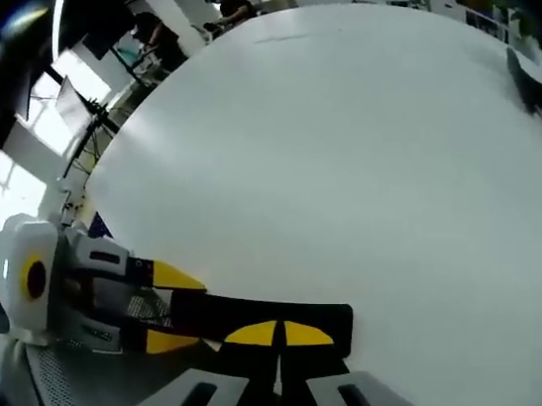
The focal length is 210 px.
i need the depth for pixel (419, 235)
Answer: Close to 12.5 cm.
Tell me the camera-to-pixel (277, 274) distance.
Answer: Close to 15.3 cm.
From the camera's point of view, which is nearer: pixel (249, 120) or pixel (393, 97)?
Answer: Pixel (393, 97) is nearer the lens.
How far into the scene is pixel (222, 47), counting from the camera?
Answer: Pixel (222, 47) sits about 59.1 cm away.
